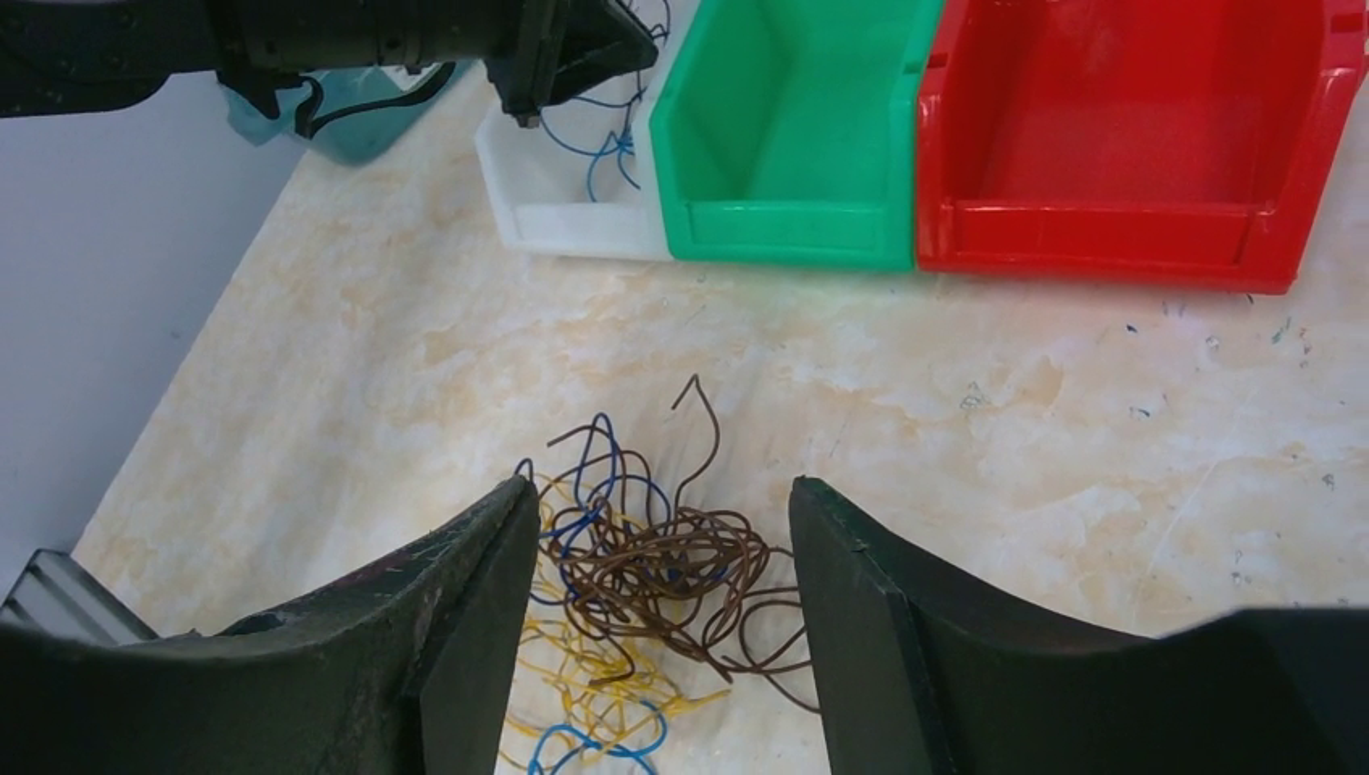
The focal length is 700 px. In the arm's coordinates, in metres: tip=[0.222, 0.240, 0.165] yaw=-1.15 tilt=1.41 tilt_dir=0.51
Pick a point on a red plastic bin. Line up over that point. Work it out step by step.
Red plastic bin: pixel (1134, 120)
Going straight down, the gripper lands at: (857, 621)
Error right in the image: about 0.146 m
Error up in the image: about 0.192 m
Image right, in the arm's axes = (cos(yaw), sin(yaw)) = (cos(-1.15), sin(-1.15)) = (0.408, -0.913)
Image up, in the arm's axes = (-sin(yaw), cos(yaw)) = (0.913, 0.408)
Move = error right * image right + error up * image up = 0.146 * (0.408, -0.913) + 0.192 * (0.913, 0.408) = (0.235, -0.055) m
Target = tip + move = (0.222, 0.240) + (0.235, -0.055) = (0.457, 0.185) m
Distance to move = sqrt(0.235^2 + (-0.055)^2) = 0.241 m
Lined up before the move (within 0.02 m)? 0.241 >= 0.02, so no
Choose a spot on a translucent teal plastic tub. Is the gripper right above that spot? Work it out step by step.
Translucent teal plastic tub: pixel (782, 121)
Going straight down, the gripper lands at: (857, 621)
Error right in the image: about -0.005 m
Error up in the image: about 0.266 m
Image right, in the arm's axes = (cos(yaw), sin(yaw)) = (cos(-1.15), sin(-1.15)) = (0.408, -0.913)
Image up, in the arm's axes = (-sin(yaw), cos(yaw)) = (0.913, 0.408)
Move = error right * image right + error up * image up = -0.005 * (0.408, -0.913) + 0.266 * (0.913, 0.408) = (0.241, 0.113) m
Target = tip + move = (0.222, 0.240) + (0.241, 0.113) = (0.463, 0.353) m
Distance to move = sqrt(0.241^2 + 0.113^2) = 0.266 m
Lined up (within 0.02 m)? 0.266 >= 0.02, so no
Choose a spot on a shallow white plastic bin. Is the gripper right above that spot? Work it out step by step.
Shallow white plastic bin: pixel (554, 222)
Going straight down, the gripper lands at: (857, 621)
Error right in the image: about -0.128 m
Error up in the image: about 0.215 m
Image right, in the arm's axes = (cos(yaw), sin(yaw)) = (cos(-1.15), sin(-1.15)) = (0.408, -0.913)
Image up, in the arm's axes = (-sin(yaw), cos(yaw)) = (0.913, 0.408)
Move = error right * image right + error up * image up = -0.128 * (0.408, -0.913) + 0.215 * (0.913, 0.408) = (0.144, 0.205) m
Target = tip + move = (0.222, 0.240) + (0.144, 0.205) = (0.366, 0.445) m
Distance to move = sqrt(0.144^2 + 0.205^2) = 0.251 m
Lined up (within 0.02 m)? 0.251 >= 0.02, so no
